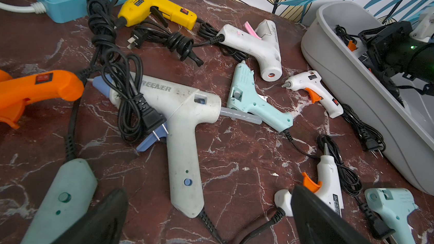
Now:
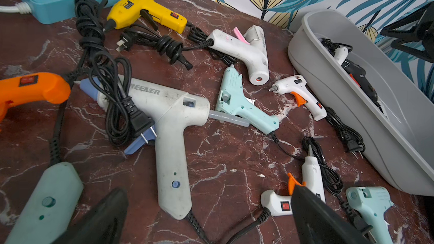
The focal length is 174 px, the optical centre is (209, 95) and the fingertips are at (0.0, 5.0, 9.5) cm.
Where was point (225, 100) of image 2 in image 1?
[237, 97]
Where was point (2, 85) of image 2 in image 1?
[20, 83]
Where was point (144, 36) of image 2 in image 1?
[155, 32]
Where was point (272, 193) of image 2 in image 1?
[286, 192]
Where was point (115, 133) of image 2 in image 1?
[128, 130]
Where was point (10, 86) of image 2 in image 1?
[27, 83]
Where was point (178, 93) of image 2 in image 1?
[189, 90]
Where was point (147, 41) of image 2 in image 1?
[157, 38]
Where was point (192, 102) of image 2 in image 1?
[203, 99]
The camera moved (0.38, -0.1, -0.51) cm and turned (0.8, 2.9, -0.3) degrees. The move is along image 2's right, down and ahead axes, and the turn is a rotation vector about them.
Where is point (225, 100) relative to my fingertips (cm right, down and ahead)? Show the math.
In image 1: (237, 97)
Lens distortion: small
With the camera's turn undone = (237, 97) rotated by (-0.8, -2.9, 0.3) degrees = (228, 100)
Shift in x = 228 − 225 = 3 px, too small to triangulate
Depth by eye ≈ 30.2 cm
Right of the camera = (x − centre x) × depth ÷ focal length = (225 − 209) × 30.2 ÷ 174 = 2.8 cm
Down from the camera = (y − centre y) × depth ÷ focal length = (100 − 95) × 30.2 ÷ 174 = 0.9 cm
Offset = (right, down, depth) − fingertips = (2.8, 0.9, 30.2) − (0.0, 5.0, 9.5) = (2.8, -4.1, 20.7) cm
Between the fingers? no
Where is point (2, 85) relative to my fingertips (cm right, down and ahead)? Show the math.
In image 1: (20, 83)
Lens distortion: small
With the camera's turn undone = (20, 83) rotated by (-0.8, -2.9, 0.3) degrees = (0, 84)
Shift in x = 0 − 2 = -2 px, too small to triangulate
Depth by eye ≈ 16.4 cm
Right of the camera = (x − centre x) × depth ÷ focal length = (2 − 209) × 16.4 ÷ 174 = -19.5 cm
Down from the camera = (y − centre y) × depth ÷ focal length = (85 − 95) × 16.4 ÷ 174 = -0.9 cm
Offset = (right, down, depth) − fingertips = (-19.5, -0.9, 16.4) − (0.0, 5.0, 9.5) = (-19.5, -5.9, 6.9) cm
Between the fingers? no
